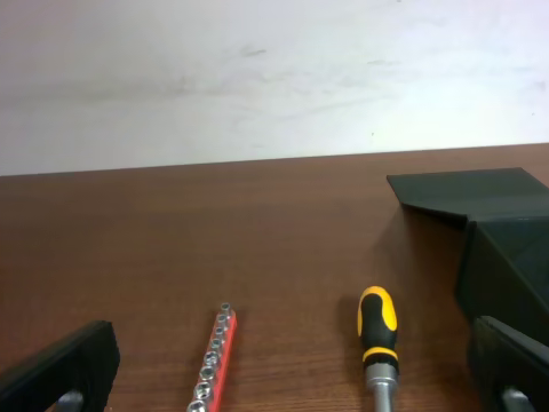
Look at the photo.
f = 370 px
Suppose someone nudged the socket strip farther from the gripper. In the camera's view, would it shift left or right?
Left.
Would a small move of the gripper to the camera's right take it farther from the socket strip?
Yes.
